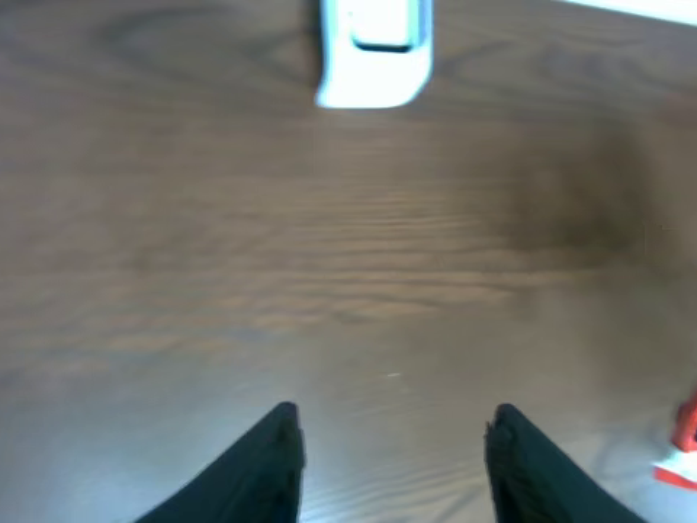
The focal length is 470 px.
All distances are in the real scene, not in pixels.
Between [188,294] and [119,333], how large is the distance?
5.4cm

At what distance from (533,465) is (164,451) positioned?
0.36 metres

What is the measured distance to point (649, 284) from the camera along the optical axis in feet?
1.86

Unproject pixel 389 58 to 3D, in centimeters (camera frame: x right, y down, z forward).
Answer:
(3.6, -17.1, 39.6)

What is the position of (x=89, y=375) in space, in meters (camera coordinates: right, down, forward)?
(-0.184, 0.082, 0.353)

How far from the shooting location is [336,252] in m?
0.43

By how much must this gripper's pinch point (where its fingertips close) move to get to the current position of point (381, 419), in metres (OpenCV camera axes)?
(0.022, 0.108, 0.329)

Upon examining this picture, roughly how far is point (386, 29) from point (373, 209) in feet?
0.51

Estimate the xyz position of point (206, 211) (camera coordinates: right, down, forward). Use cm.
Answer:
(-11.4, -4.1, 39.5)

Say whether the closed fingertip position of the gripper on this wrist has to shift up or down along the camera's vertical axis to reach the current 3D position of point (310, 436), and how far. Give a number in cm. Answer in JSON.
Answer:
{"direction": "down", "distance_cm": 11.4}

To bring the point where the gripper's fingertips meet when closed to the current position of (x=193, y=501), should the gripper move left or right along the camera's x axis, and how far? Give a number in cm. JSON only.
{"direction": "left", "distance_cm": 2.7}

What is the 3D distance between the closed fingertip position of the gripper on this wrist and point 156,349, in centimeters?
31.6

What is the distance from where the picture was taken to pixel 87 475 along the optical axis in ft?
1.14

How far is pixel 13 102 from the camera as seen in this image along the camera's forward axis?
14.12 inches

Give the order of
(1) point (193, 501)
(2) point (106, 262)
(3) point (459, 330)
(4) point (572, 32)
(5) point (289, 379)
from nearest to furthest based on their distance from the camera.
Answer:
(1) point (193, 501), (2) point (106, 262), (5) point (289, 379), (3) point (459, 330), (4) point (572, 32)

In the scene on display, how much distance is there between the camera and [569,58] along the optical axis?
1.839 ft

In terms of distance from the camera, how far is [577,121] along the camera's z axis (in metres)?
0.55

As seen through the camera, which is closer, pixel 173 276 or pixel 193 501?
pixel 193 501

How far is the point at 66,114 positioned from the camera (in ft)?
1.21

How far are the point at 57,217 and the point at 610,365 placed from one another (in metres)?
0.56

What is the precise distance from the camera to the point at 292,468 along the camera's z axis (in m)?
0.09

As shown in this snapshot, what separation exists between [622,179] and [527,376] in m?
0.29

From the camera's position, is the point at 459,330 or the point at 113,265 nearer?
the point at 113,265

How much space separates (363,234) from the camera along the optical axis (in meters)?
0.44

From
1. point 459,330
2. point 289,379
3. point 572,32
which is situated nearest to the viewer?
point 289,379

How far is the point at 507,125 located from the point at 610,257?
207 mm

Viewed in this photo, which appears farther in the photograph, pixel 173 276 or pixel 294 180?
pixel 294 180
